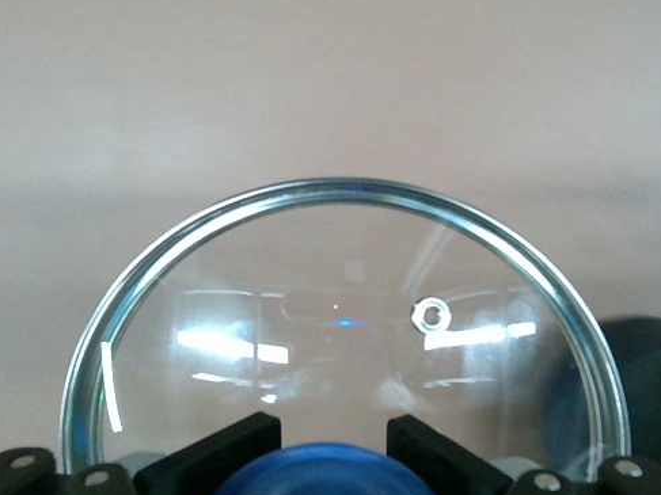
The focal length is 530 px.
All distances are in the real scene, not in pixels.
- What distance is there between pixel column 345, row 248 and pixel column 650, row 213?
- 8.8 inches
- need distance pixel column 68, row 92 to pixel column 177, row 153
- 3.6 inches
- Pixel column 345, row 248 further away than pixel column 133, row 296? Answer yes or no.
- yes
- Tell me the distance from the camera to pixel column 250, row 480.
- 4.7 inches
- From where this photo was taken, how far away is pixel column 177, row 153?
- 15.6 inches
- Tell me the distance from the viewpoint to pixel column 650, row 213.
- 14.3 inches
